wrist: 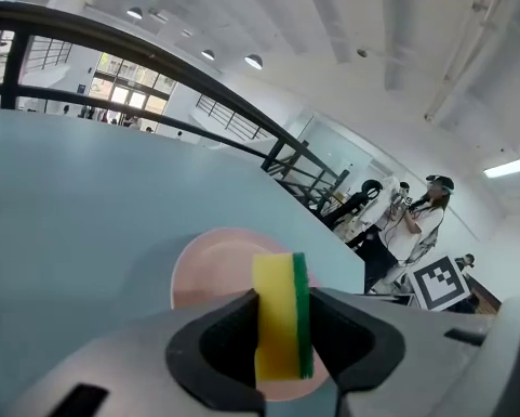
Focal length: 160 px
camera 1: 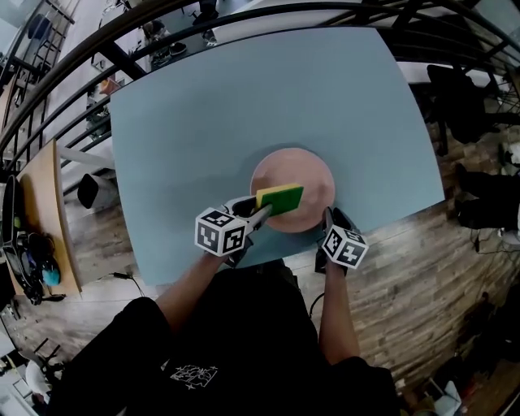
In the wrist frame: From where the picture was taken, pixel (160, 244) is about 221 mm away.
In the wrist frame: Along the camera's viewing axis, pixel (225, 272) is 236 mm out.
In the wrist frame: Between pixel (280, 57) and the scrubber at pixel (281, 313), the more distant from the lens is pixel (280, 57).
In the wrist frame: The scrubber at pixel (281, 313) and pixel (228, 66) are 7740 mm apart.
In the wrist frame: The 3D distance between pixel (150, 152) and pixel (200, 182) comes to 169 mm.
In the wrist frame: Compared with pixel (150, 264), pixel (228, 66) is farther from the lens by 5059 mm.
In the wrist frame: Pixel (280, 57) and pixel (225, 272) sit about 6378 mm from each other.
